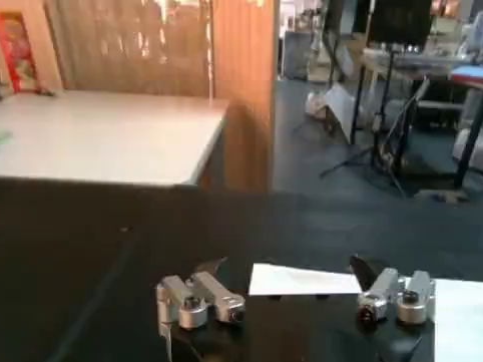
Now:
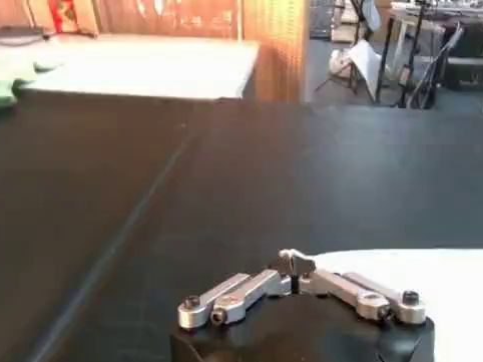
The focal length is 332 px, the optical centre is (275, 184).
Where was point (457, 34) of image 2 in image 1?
[424, 85]
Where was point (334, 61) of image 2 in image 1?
[310, 103]
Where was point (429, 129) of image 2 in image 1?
[396, 228]
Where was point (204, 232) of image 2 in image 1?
out of view
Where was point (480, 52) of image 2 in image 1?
[448, 96]
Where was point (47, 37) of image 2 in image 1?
[0, 98]
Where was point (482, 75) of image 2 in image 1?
[450, 119]
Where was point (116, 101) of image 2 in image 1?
[58, 191]
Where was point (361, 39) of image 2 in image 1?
[335, 83]
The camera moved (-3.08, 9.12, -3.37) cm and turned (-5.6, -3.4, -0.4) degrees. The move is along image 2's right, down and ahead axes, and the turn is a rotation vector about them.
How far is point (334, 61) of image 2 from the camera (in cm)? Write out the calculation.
Same point in image 1: (310, 103)
Lens distortion: small
Corrected for the turn = (310, 103) rotated by (5.6, 3.4, 0.4) degrees = (332, 67)
Parallax in y = 67 − 61 = 6 px, too small to triangulate
Depth ≈ 379.4 cm
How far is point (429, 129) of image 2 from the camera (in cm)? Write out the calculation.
Same point in image 1: (396, 228)
Lens distortion: small
Corrected for the turn = (396, 228) rotated by (5.6, 3.4, 0.4) degrees = (418, 197)
Parallax in y = 197 − 129 = 68 px
Pixels from centre = 197 − 184 = 13 px
Depth = (focal length × move down − pixels from centre × move ahead) ÷ parallax = (332 × 9.12 − 13 × (-3.37)) ÷ 68 = (3027.84 − (-43.81)) ÷ 68 = 3071.65 ÷ 68 = 45.2 cm
